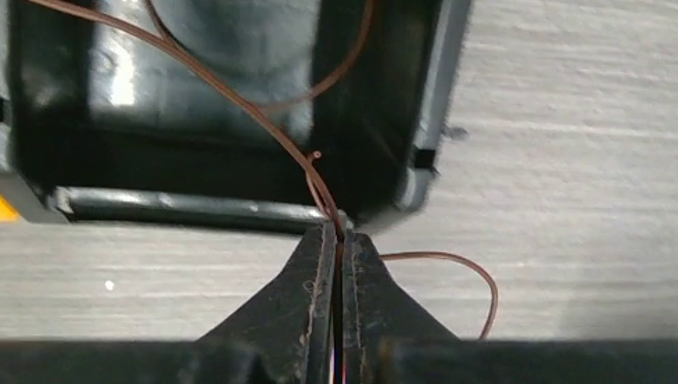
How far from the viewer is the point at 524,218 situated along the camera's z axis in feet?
0.930

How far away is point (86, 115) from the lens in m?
0.225

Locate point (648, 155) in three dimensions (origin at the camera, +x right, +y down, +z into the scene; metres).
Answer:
(0.147, -0.017, 0.281)

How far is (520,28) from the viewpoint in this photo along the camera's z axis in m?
0.242

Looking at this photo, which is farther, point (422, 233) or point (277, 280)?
point (422, 233)

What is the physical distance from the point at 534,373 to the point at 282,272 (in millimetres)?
81

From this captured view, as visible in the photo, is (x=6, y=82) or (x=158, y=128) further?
(x=158, y=128)

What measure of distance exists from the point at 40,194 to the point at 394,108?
0.347ft

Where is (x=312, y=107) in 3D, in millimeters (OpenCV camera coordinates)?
(-10, -34, 240)

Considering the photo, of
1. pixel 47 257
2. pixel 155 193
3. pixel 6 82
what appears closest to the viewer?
pixel 6 82

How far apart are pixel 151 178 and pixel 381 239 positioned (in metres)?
0.110

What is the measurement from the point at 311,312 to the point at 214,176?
134 millimetres

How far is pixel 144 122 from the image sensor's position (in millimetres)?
231

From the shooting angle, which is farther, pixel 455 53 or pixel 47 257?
pixel 47 257

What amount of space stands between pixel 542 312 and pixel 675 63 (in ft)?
0.451

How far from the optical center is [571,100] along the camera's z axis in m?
0.261

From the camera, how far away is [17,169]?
0.152m

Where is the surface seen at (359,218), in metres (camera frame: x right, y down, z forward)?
(0.007, 0.009, 0.199)

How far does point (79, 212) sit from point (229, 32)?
8.3 centimetres

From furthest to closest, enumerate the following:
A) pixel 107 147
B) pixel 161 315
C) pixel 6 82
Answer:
pixel 161 315 → pixel 107 147 → pixel 6 82

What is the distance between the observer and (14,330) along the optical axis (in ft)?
0.858

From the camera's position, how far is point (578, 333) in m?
0.323

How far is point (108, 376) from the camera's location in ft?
0.111
